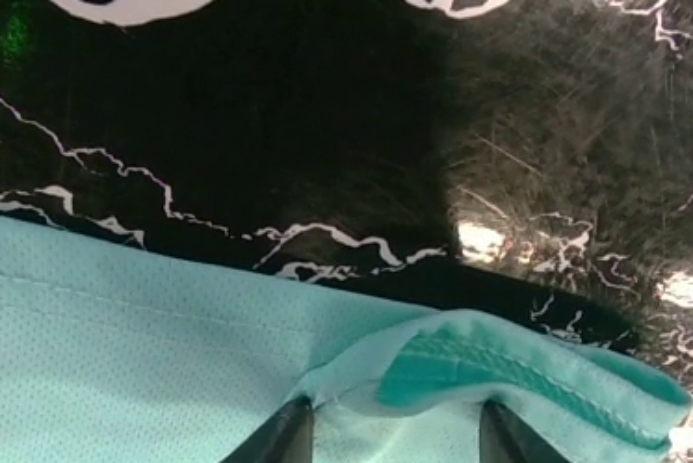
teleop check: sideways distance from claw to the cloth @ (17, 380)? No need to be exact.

7 cm to the left, approximately.

